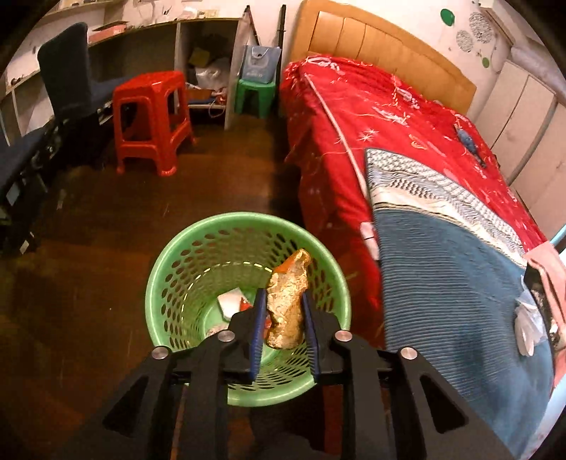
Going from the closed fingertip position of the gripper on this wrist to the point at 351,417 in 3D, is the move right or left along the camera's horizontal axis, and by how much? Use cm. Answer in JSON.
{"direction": "right", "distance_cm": 1.9}

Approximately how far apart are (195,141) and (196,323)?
3.484ft

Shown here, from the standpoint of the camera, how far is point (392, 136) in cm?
45.0

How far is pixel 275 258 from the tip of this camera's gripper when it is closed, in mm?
262

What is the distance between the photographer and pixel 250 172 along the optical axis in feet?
3.396

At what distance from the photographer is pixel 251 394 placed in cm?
20.0

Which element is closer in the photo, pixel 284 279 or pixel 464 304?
pixel 284 279

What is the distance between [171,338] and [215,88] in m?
1.402

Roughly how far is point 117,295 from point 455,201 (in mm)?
972

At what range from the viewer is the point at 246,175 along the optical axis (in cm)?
101.7

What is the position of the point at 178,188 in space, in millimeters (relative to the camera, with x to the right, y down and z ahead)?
(-464, -233, 879)

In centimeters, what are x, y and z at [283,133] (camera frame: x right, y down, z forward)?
(0.8, -72.9, 135.4)

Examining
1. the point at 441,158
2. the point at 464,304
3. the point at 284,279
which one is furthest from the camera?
the point at 441,158

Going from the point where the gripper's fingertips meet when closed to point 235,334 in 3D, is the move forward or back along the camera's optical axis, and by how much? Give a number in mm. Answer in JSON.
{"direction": "back", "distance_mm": 52}

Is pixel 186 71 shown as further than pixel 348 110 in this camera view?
Yes

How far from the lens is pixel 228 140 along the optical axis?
1.167 m

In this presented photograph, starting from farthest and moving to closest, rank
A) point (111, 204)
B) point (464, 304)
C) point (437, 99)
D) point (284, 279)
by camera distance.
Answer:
point (437, 99), point (111, 204), point (464, 304), point (284, 279)

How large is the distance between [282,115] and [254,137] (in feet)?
1.417

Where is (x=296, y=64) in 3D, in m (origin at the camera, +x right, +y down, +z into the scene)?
(0.084, -1.038, 0.971)

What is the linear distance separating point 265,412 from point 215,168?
1.026 meters

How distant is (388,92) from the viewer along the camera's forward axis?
947mm

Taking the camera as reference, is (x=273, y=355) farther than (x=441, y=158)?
No

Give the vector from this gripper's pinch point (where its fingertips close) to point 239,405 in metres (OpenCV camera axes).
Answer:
(-0.047, 0.146, 0.055)

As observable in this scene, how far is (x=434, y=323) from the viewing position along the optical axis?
182mm

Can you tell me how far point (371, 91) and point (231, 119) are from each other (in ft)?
2.950

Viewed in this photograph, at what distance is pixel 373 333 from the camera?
0.736 feet

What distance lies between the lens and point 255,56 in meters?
1.072
